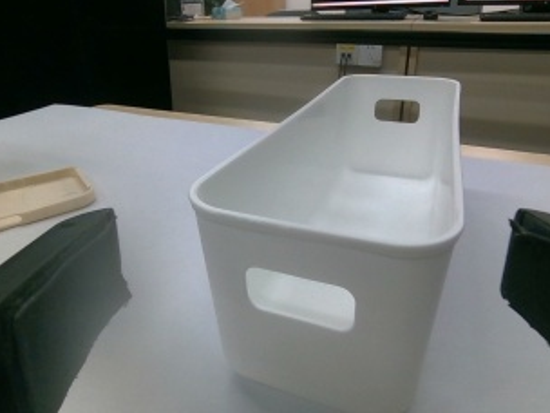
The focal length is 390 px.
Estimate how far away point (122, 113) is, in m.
0.620
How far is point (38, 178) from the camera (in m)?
0.392
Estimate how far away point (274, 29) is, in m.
1.210
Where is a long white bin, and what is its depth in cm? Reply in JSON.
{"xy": [330, 209], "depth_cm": 33.1}
